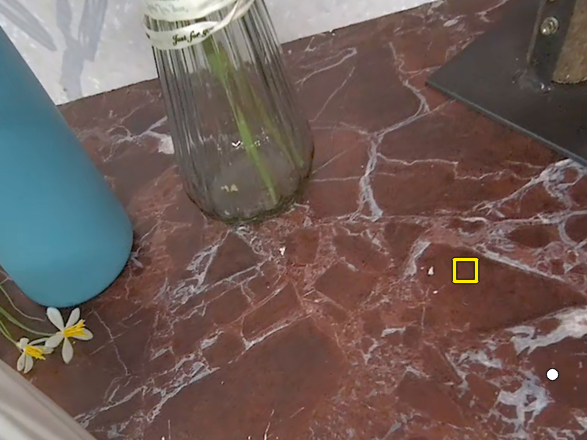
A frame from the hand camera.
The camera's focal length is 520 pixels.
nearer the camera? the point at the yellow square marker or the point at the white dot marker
The point at the white dot marker.
